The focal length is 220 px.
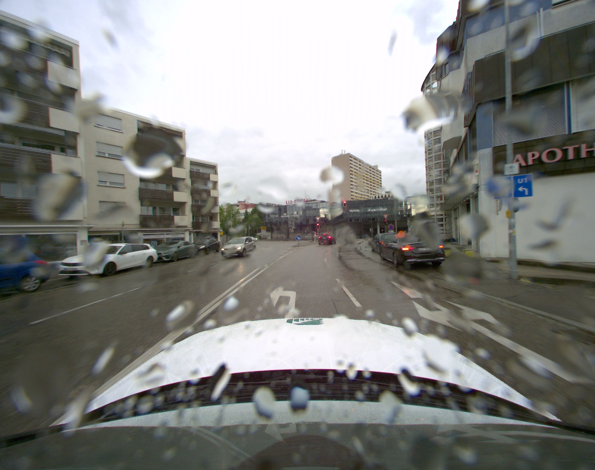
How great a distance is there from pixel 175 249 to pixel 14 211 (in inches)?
317

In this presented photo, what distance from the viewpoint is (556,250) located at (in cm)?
919

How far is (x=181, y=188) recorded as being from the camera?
27.0 metres

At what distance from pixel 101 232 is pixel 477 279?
2829 cm

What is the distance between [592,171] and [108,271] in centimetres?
2078

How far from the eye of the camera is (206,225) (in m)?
37.9

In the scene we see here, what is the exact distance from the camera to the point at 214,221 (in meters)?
40.9

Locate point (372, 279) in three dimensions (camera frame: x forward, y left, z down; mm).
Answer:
(7146, -2268, 1465)

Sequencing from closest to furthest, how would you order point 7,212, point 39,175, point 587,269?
point 587,269 → point 7,212 → point 39,175

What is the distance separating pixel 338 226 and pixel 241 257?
6508 centimetres

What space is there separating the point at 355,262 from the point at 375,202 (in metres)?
65.3

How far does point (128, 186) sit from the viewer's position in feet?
74.5

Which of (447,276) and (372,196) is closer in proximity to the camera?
(447,276)

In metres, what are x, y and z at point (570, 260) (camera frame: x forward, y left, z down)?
(9.00, -10.85, 1.08)

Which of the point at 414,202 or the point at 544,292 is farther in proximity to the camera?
the point at 414,202

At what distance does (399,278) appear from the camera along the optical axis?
7209mm

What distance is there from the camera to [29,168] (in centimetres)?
1274

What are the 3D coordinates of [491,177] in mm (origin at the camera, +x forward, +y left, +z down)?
(6600, -5626, -1631)

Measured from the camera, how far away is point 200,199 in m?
39.2

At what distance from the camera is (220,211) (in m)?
48.9

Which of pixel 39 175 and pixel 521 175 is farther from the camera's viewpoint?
pixel 39 175

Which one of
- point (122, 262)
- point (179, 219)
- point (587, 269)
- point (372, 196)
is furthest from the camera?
point (372, 196)

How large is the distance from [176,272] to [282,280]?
19.4 feet
